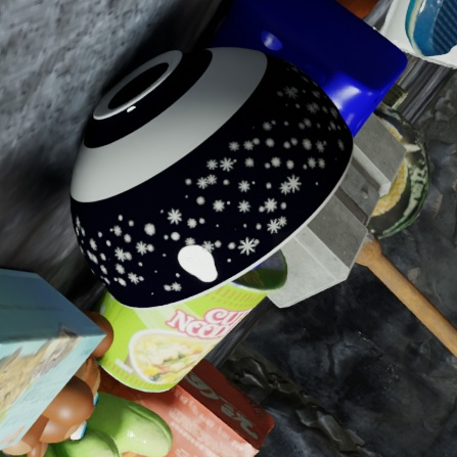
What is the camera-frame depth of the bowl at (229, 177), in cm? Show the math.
Edges: (72, 171), (346, 170)
True size parallel to the image plane ~ 11.1 cm
Size in pixels = sqrt((346 - 72)**2 + (171 - 170)**2) = 274 px
Focal length ~ 940 px
Depth = focal length * true size / size in pixels = 940 * 11.1 / 274 = 38.1 cm
